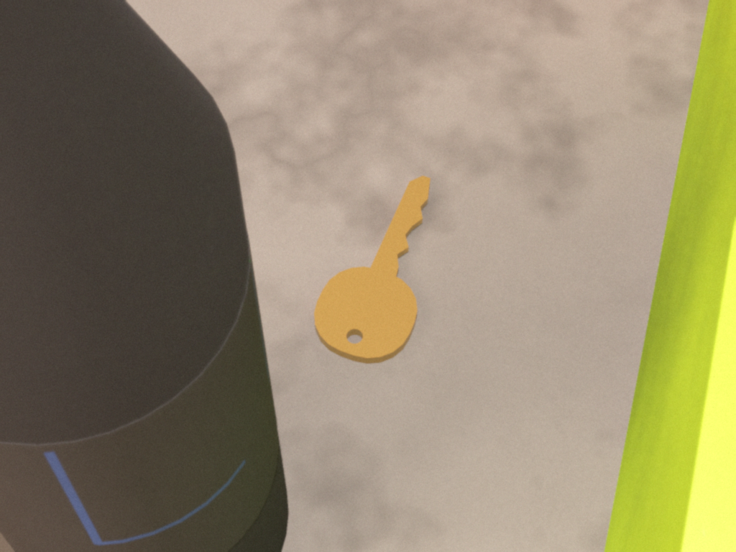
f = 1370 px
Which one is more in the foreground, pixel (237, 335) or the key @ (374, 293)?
pixel (237, 335)

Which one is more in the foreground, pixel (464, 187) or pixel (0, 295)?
pixel (0, 295)

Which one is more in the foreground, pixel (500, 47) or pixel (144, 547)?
pixel (144, 547)

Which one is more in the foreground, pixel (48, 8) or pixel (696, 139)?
pixel (48, 8)

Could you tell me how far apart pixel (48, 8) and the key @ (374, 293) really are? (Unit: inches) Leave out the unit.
7.7

